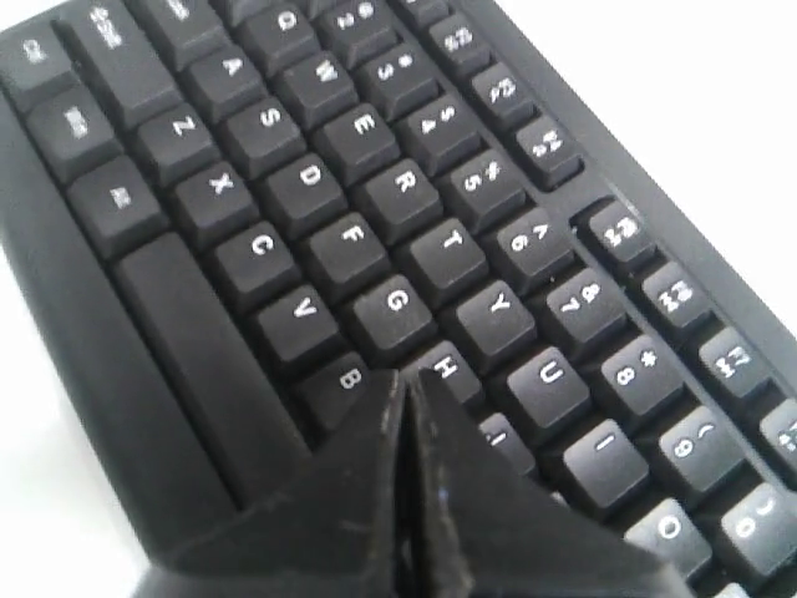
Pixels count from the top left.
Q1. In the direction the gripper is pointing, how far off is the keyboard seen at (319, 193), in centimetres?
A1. 4

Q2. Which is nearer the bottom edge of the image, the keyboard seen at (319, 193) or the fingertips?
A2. the fingertips

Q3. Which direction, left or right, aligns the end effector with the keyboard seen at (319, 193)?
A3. left

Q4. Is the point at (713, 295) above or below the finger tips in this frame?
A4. above

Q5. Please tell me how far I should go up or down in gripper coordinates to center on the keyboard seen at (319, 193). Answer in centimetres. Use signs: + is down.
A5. -4

